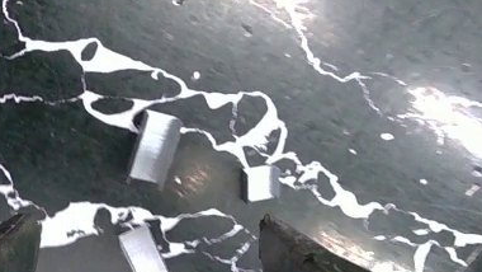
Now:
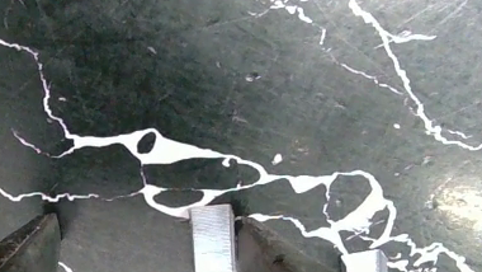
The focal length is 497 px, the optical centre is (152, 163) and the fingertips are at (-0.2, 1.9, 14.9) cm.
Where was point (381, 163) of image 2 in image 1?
[275, 86]
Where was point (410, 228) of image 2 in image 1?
[296, 146]
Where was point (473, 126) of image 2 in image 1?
[341, 61]
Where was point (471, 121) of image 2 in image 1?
[339, 56]
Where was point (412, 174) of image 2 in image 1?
[298, 98]
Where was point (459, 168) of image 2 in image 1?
[332, 96]
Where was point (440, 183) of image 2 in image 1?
[318, 108]
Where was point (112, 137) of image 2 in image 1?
[60, 43]
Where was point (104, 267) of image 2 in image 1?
[40, 172]
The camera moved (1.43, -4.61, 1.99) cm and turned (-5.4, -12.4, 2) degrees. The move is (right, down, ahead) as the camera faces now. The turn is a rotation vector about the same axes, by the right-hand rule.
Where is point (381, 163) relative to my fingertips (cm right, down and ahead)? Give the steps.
Match in image 1: (275, 86)
Lens distortion: small
Without the rotation = (275, 86) rotated by (5.4, 12.4, -2) degrees = (398, 22)
Disparity in y = 22 - 163 = -141 px
Pixels from centre = 22 - 163 = -141 px
Depth = (focal length · move down - pixels from centre · move ahead) / disparity = (497 · (-4.61) - (-141) · 1.99) / (-141) = (-2291.17 - (-280.59)) / (-141) = -2010.58 / (-141) = 14.3 cm
Right of the camera = (x - centre x) · depth / focal length = (381 - 152) · 14.3 / 497 = 6.6 cm
Down from the camera = (y - centre y) · depth / focal length = (163 - 163) · 14.3 / 497 = 0.0 cm
Offset = (right, down, depth) - fingertips = (6.6, 0.0, 14.3) - (-0.2, 1.9, 14.9) = (6.8, -1.9, -0.6) cm
Is that point where the fingertips would close? no
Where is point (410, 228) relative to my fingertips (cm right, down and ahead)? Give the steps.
Match in image 1: (296, 146)
Lens distortion: small
Without the rotation = (296, 146) rotated by (5.4, 12.4, -2) degrees = (423, 87)
Disparity in y = 87 - 228 = -141 px
Pixels from centre = 87 - 163 = -76 px
Depth = (focal length · move down - pixels from centre · move ahead) / disparity = (497 · (-4.61) - (-76) · 1.99) / (-141) = (-2291.17 - (-151.24)) / (-141) = -2139.93 / (-141) = 15.2 cm
Right of the camera = (x - centre x) · depth / focal length = (410 - 152) · 15.2 / 497 = 7.9 cm
Down from the camera = (y - centre y) · depth / focal length = (228 - 163) · 15.2 / 497 = 2.0 cm
Offset = (right, down, depth) - fingertips = (7.9, 2.0, 15.2) - (-0.2, 1.9, 14.9) = (8.1, 0.1, 0.3) cm
Is that point where the fingertips would close? no
